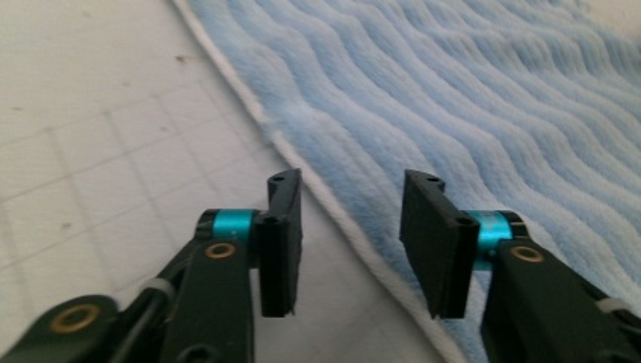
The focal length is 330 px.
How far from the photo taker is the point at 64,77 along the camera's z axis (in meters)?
0.14

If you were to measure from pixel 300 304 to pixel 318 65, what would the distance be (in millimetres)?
116

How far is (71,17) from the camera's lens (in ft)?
0.52

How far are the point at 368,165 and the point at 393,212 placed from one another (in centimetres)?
2.2

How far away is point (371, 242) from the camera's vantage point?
115 millimetres

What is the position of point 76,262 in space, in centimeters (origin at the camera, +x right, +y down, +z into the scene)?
(-7.3, 2.5, 9.8)

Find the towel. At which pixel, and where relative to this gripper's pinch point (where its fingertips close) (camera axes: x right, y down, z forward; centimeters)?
[356,227], offset (0.3, 1.0, 0.5)

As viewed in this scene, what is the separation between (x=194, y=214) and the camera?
0.11 m

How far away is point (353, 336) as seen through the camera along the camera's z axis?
98 mm

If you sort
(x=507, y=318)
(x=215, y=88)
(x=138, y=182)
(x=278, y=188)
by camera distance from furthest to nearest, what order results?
1. (x=215, y=88)
2. (x=138, y=182)
3. (x=278, y=188)
4. (x=507, y=318)

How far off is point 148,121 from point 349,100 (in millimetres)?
87

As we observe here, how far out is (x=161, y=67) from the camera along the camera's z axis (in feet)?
0.49

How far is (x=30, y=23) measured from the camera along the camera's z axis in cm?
15.2

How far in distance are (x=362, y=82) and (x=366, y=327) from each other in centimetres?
11.2

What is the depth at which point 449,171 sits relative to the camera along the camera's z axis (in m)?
0.13

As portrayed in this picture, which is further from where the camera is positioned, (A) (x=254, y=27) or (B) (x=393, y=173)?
(A) (x=254, y=27)

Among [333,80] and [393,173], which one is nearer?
[393,173]

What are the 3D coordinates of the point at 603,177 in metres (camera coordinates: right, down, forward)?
(0.131, -0.001, 0.149)
